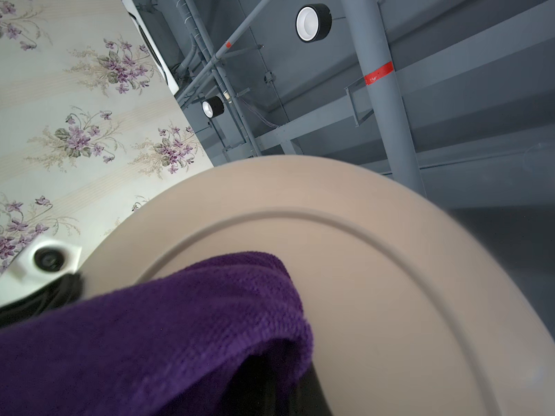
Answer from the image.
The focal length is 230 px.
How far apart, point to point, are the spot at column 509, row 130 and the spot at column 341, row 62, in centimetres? 144.9 centimetres
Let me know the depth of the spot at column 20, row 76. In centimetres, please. 47.7 centimetres
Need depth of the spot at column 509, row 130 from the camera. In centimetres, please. 164.4 centimetres
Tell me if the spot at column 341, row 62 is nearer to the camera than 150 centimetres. no
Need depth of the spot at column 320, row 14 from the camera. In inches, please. 52.5 inches
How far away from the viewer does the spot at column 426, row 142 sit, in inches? 80.3 inches
